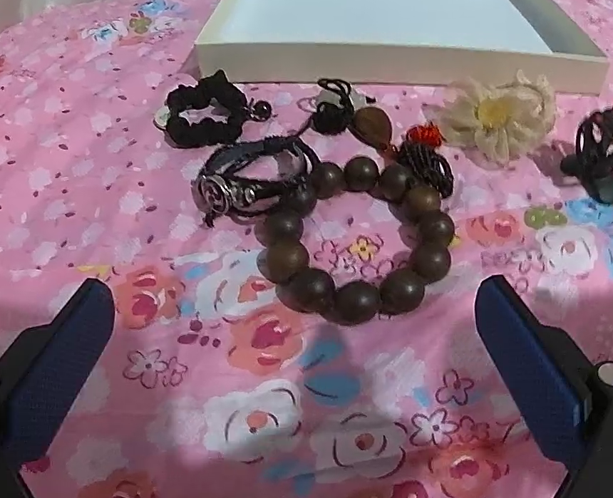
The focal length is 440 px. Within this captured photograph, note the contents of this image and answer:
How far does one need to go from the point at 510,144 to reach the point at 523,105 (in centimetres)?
2.7

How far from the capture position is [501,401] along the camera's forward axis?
0.499 ft

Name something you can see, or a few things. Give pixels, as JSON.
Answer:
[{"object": "bead bracelet", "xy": [357, 240]}]

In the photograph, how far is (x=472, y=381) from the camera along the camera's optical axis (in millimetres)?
159

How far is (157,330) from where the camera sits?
0.18 meters

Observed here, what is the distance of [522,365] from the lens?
0.09 meters

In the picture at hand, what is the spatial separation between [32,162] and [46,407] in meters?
0.24

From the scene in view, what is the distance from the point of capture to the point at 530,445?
0.14m

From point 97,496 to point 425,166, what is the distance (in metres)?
0.22

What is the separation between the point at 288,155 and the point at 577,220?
0.559ft

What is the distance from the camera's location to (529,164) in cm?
23.8

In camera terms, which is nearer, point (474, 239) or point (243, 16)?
point (474, 239)

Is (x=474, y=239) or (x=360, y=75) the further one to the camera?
(x=360, y=75)

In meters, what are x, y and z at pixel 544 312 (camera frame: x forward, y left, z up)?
(0.176, -0.105, -0.033)

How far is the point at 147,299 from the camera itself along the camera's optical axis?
0.19m

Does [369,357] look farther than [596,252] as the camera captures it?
No

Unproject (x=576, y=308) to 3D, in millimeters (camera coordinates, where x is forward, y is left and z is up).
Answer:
(176, -124, -34)

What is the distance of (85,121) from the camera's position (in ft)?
0.91
